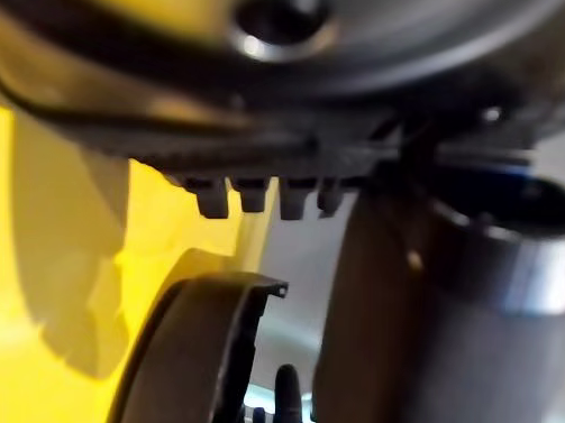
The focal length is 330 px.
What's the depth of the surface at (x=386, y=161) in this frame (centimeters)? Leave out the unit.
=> 6.3
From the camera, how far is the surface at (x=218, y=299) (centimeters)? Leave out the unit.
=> 13.9
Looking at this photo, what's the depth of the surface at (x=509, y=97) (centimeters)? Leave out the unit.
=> 5.3
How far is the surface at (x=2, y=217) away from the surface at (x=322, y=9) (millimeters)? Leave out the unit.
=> 72
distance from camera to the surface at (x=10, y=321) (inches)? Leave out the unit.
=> 2.9
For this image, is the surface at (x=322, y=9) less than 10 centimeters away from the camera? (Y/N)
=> Y
